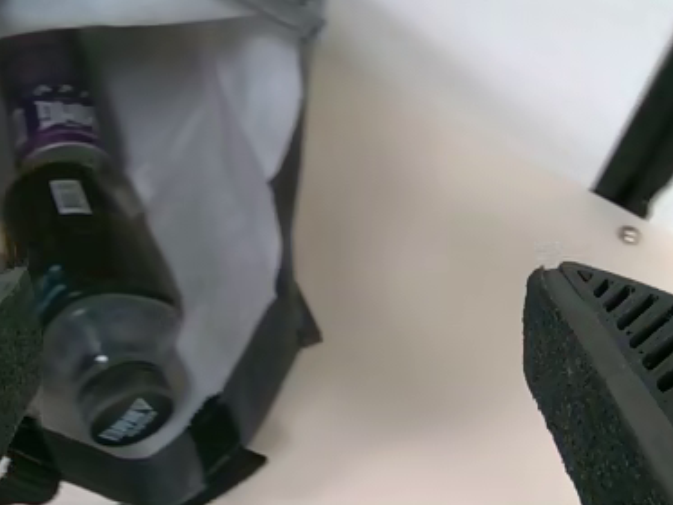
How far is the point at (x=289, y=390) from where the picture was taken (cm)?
about 38.9 centimetres
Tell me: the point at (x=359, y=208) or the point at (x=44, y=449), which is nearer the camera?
the point at (x=44, y=449)
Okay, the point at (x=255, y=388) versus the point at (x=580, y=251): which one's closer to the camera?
the point at (x=255, y=388)
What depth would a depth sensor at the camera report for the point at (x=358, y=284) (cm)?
about 42.9 centimetres
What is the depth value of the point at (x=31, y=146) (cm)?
about 38.0 centimetres
